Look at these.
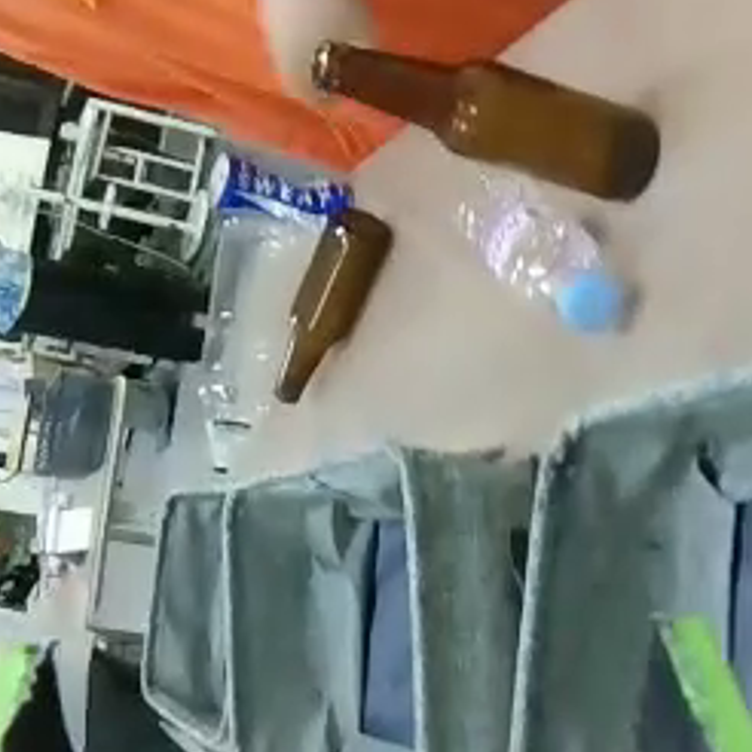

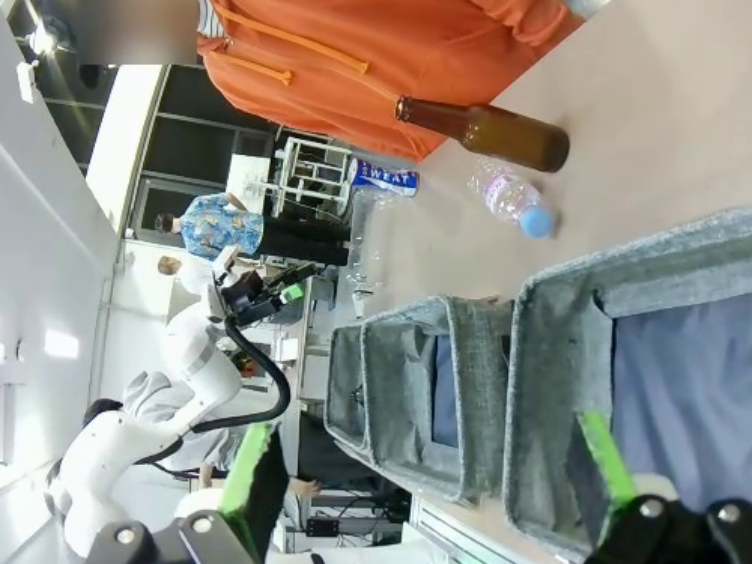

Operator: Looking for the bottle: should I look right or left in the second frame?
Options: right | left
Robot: right
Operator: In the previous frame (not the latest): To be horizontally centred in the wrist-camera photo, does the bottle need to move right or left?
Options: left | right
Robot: left
